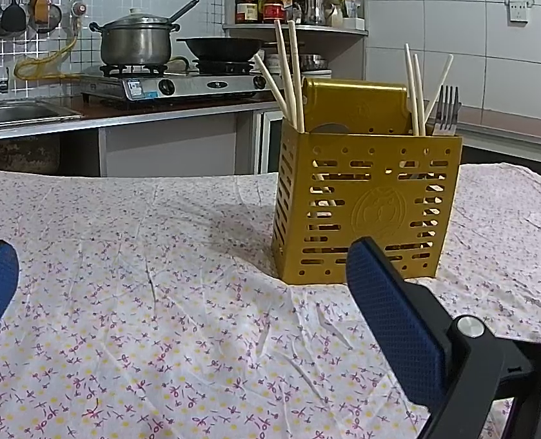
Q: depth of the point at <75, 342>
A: 235 mm.
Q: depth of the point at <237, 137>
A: 1443 mm.
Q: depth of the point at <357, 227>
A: 330 mm.
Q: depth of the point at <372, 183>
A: 316 mm.
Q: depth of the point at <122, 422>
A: 188 mm.
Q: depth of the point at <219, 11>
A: 1819 mm.
